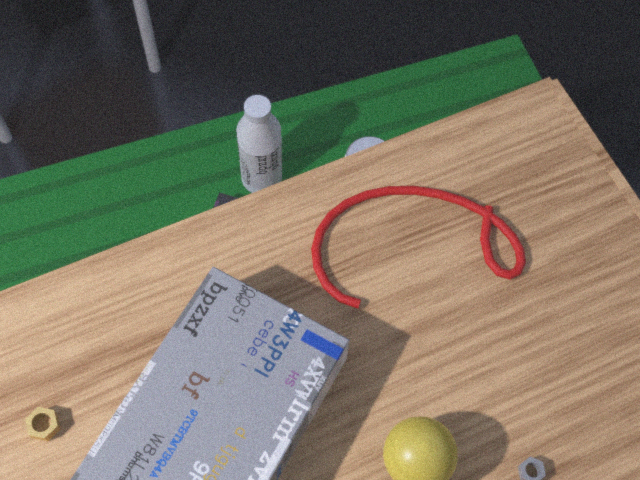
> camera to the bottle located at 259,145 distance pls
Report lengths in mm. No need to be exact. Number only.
1041
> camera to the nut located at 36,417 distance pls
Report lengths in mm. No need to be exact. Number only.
503
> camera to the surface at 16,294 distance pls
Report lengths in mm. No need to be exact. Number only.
539
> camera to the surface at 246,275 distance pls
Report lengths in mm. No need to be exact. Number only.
548
